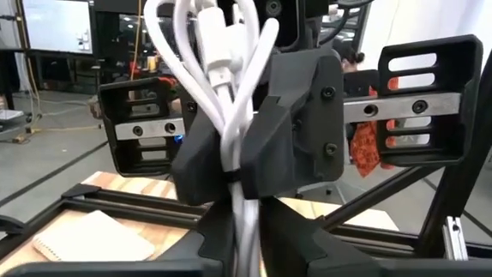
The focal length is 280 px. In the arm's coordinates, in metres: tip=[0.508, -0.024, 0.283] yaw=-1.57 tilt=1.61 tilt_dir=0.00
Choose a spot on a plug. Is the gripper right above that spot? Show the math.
Plug: pixel (219, 43)
Spot straight below the gripper: (246, 205)
Offset right in the image ≈ -0.016 m
Offset up in the image ≈ 0.001 m
Image right, in the arm's axes = (cos(yaw), sin(yaw)) = (cos(-1.57), sin(-1.57)) = (0.001, -1.000)
Image up, in the arm's axes = (-sin(yaw), cos(yaw)) = (1.000, 0.001)
Move = offset right × image right + offset up × image up = -0.016 × (0.001, -1.000) + 0.001 × (1.000, 0.001) = (0.001, 0.016) m
Target = tip + move = (0.508, -0.024) + (0.001, 0.016) = (0.509, -0.008) m
Distance to move = √(0.001² + 0.016²) = 0.016 m
Lined up (within 0.02 m)? 0.016 < 0.02, so yes
